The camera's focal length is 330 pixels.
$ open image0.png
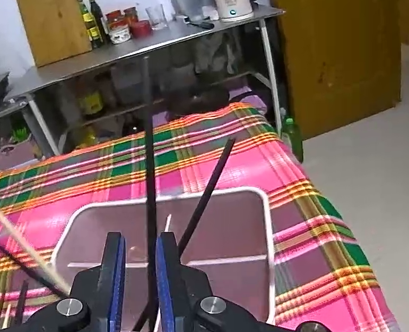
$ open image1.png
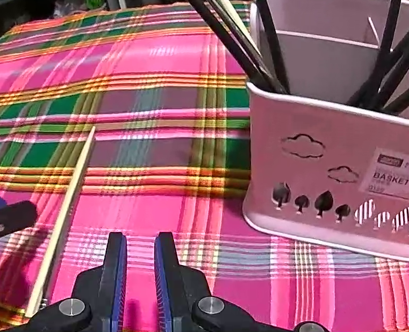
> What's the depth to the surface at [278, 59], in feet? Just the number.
0.6
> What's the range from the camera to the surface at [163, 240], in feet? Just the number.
0.4
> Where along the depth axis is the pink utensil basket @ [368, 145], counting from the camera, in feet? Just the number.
0.5
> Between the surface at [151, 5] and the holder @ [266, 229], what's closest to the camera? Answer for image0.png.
holder @ [266, 229]
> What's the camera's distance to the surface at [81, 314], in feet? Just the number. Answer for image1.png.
0.2
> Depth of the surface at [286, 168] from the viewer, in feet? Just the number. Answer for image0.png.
1.4
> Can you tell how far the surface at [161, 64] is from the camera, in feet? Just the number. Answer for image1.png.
1.3
